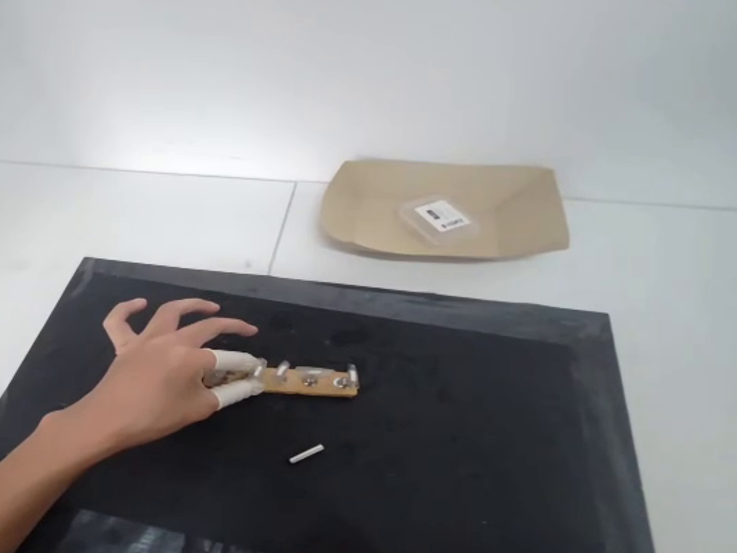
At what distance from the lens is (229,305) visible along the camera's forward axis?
37.2cm

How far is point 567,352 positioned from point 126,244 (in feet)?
1.26

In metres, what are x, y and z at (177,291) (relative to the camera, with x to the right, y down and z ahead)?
(-0.165, 0.013, 0.367)

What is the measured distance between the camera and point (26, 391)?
0.27m

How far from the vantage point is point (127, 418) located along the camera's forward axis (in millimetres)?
209

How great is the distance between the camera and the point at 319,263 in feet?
1.37

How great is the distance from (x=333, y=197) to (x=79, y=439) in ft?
1.14

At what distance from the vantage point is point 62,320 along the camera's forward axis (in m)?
0.32

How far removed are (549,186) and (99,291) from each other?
0.40 metres

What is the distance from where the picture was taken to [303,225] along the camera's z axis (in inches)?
17.46

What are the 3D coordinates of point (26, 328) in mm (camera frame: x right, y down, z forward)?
(-285, 52, 302)

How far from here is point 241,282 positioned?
1.271 feet

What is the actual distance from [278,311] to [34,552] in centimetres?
29.2

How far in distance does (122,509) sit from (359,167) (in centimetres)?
42.2

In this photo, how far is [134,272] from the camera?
36.9cm

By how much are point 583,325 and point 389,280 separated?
0.480 feet

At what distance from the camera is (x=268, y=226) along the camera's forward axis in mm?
435

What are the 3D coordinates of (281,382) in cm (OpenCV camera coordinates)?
(-6.0, 10.2, 31.7)
